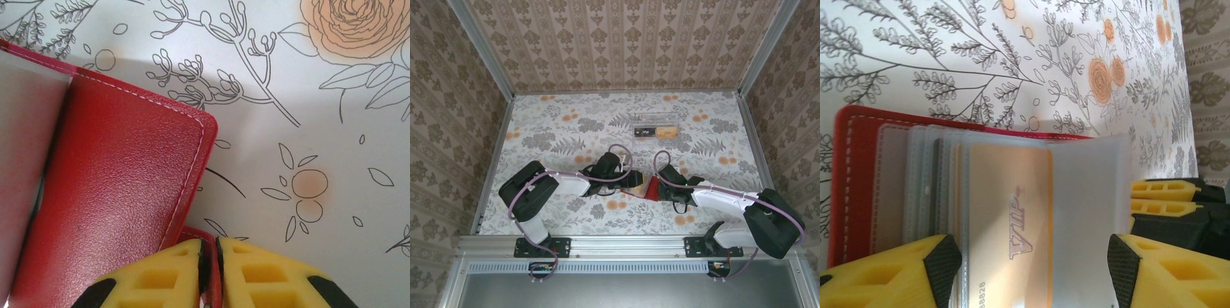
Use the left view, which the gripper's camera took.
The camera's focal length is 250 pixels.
For pointing straight at the sharply focused card holder near column 115, row 193, is the needed shift up or down in the camera frame?
a) down
b) up
b)
How much does the wrist need to advance for the fingertips to be even with the sharply focused card holder near column 115, row 193, in inches?
0.4 inches
Which way to the sharply focused card holder near column 115, row 193 from the tool tip, left or right?
a) right
b) left
b)
